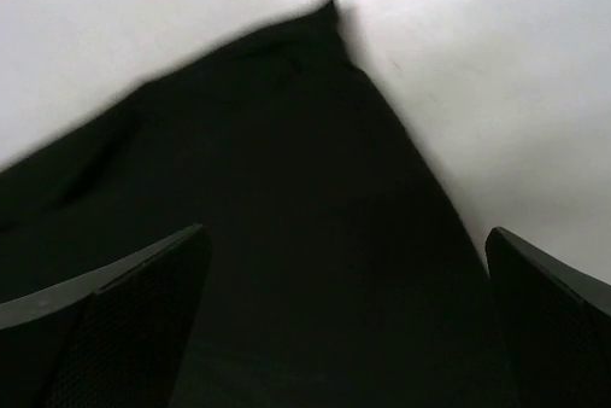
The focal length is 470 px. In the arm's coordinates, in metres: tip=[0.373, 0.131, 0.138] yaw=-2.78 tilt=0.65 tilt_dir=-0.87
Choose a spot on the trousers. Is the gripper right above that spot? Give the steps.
Trousers: at (222, 190)
Spot straight below the gripper: (407, 159)
Error right in the picture: about -0.109 m
Error up in the picture: about -0.023 m
Picture right, in the arm's axes = (cos(yaw), sin(yaw)) = (cos(-2.78), sin(-2.78)) = (-0.935, -0.354)
Picture up, in the arm's axes = (-sin(yaw), cos(yaw)) = (0.354, -0.935)
Move = error right * picture right + error up * picture up = -0.109 * (-0.935, -0.354) + (-0.023) * (0.354, -0.935) = (0.094, 0.060) m
Target = tip + move = (0.373, 0.131) + (0.094, 0.060) = (0.467, 0.191) m
Length of the move = sqrt(0.094^2 + 0.060^2) = 0.112 m
Lined up (within 0.02 m)? 0.112 >= 0.02, so no
